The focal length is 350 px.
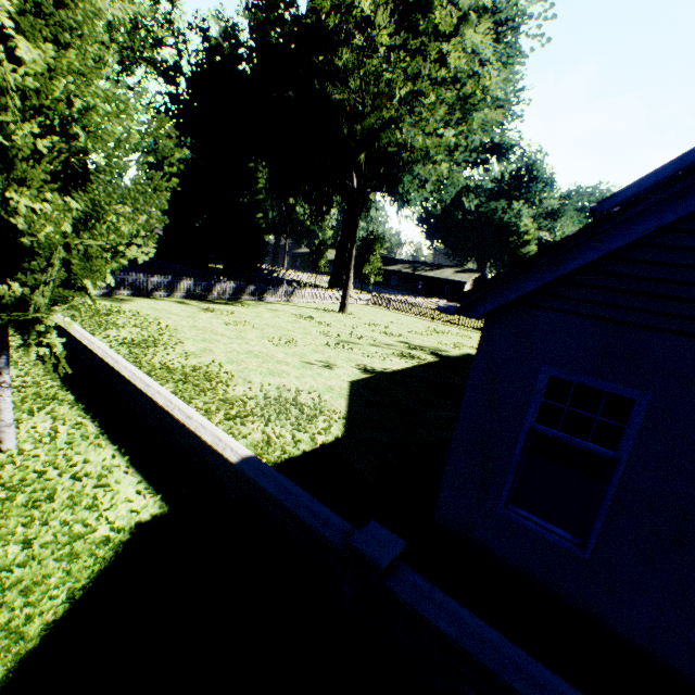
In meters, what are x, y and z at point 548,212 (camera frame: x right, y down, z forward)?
(37.90, -25.43, 65.38)

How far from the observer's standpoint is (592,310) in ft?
12.6

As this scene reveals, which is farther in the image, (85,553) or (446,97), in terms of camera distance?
(446,97)

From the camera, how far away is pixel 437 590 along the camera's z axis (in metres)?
3.29

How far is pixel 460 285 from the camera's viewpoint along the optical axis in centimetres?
5341

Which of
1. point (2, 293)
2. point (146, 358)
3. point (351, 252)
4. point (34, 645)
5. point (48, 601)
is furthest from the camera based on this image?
point (351, 252)

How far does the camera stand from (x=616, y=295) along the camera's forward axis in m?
3.71

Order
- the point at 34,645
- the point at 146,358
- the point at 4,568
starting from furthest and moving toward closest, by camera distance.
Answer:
the point at 146,358 → the point at 4,568 → the point at 34,645

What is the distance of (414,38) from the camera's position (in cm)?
2439

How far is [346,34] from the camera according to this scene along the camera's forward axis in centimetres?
2588

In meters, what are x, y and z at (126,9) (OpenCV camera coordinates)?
(-2.98, -4.56, 4.68)

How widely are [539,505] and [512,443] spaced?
285 centimetres

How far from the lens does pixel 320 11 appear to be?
22750 mm

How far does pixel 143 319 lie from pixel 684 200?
16442 millimetres

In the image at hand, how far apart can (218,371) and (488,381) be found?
307 inches

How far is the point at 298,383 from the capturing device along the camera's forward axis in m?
10.4

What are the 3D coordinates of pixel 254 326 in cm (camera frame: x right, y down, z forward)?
(-461, -105, 1725)

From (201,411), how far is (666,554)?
7750 millimetres

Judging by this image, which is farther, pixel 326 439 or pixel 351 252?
pixel 351 252

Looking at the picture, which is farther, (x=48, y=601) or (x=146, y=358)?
(x=146, y=358)

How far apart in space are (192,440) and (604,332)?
5740 millimetres

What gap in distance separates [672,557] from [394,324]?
23380mm

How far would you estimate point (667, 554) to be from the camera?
3.61 m
